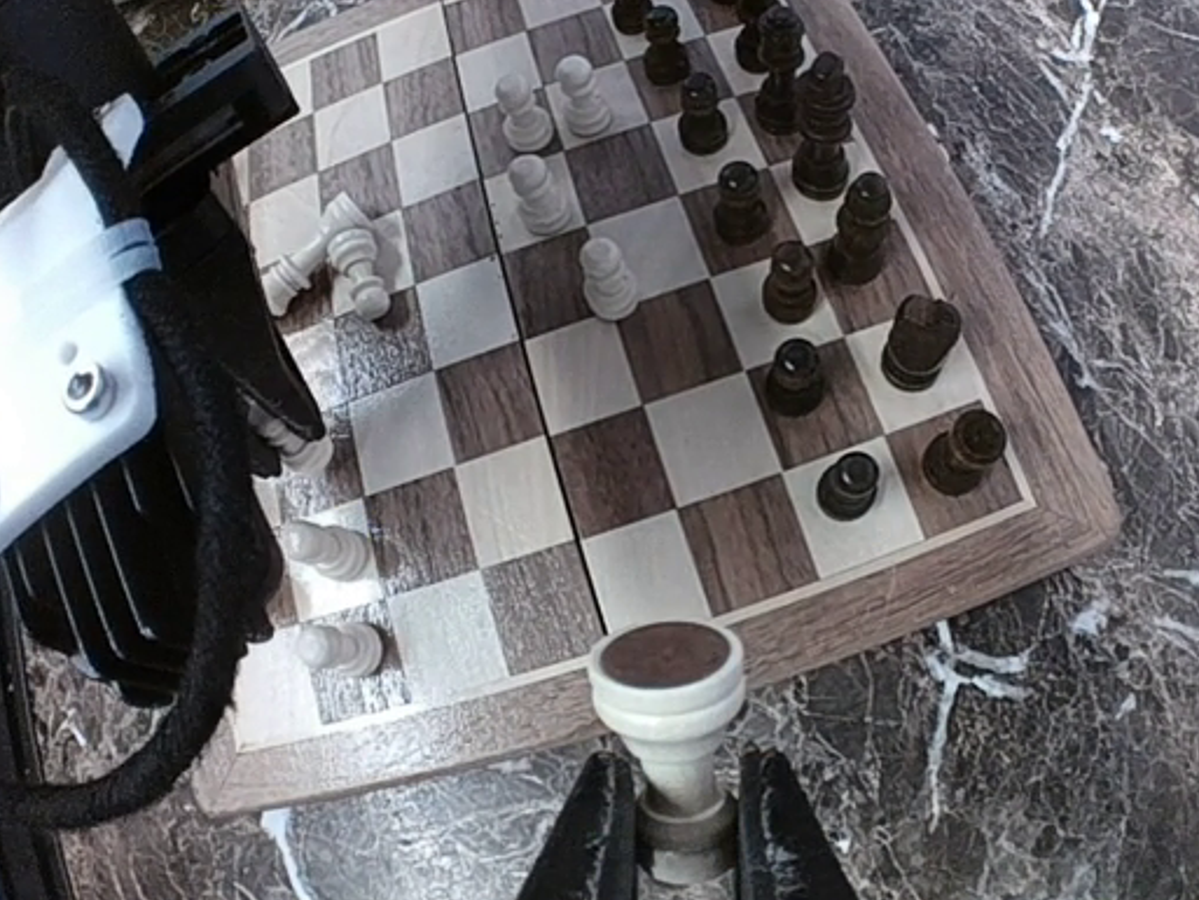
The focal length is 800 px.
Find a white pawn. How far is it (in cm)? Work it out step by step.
Location: (613, 291)
Edge pixels: (605, 240), (615, 319)
Apparent span = √((615 − 605)² + (319 − 240)²) = 80 px
Real span ≈ 2.3 cm
Depth = focal length × real span ÷ apparent span = 800 × 2.3 ÷ 80 = 23.0 cm
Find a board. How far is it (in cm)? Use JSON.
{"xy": [559, 478], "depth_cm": 21.9}
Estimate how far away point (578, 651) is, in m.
0.20
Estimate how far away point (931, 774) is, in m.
0.21
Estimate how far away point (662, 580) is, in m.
0.21
